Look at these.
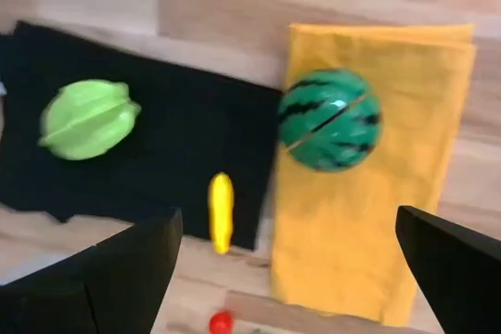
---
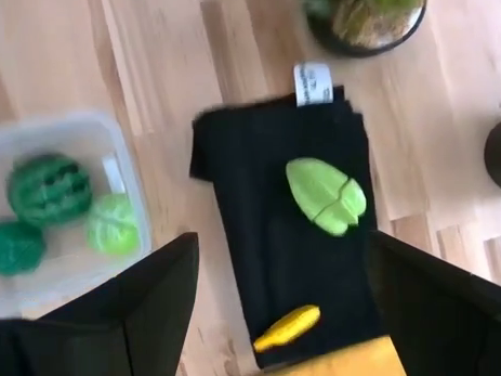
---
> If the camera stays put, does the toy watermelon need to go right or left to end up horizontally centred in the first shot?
Left.
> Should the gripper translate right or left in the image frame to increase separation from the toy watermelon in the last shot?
Right.
